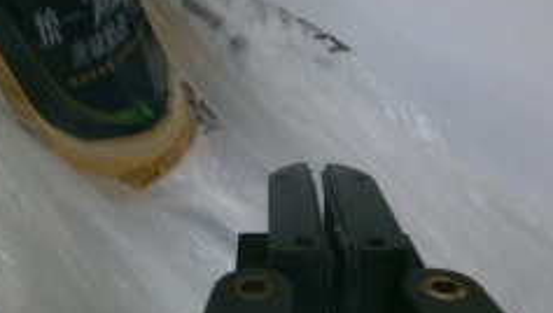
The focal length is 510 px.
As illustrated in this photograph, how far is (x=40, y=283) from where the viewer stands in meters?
0.168

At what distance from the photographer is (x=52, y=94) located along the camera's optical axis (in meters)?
0.147

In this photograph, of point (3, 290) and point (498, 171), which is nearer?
point (3, 290)

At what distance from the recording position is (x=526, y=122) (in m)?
0.210

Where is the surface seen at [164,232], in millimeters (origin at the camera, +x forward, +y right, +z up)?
(180, -40, -27)

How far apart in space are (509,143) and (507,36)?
62mm

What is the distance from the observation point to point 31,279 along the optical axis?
0.168m

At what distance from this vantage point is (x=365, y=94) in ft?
0.721

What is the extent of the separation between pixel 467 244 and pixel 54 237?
144mm

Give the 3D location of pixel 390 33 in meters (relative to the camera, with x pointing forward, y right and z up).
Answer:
(0.243, 0.054, 0.058)

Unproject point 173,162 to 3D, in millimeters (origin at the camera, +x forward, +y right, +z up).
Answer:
(194, -39, -2)

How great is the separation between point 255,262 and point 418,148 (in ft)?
0.444

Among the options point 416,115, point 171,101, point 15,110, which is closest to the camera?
point 15,110

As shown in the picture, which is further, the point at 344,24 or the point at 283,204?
the point at 344,24

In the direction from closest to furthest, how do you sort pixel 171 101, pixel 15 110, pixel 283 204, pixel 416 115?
1. pixel 283 204
2. pixel 15 110
3. pixel 171 101
4. pixel 416 115

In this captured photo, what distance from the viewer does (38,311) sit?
166 millimetres

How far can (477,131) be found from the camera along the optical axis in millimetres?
208

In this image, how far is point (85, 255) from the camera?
0.170 meters

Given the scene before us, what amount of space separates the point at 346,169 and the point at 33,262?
0.388 feet

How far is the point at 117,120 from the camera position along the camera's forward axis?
0.538ft

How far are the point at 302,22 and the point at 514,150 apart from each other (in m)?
0.112

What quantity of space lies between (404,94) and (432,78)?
0.016m

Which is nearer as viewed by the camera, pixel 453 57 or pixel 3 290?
pixel 3 290
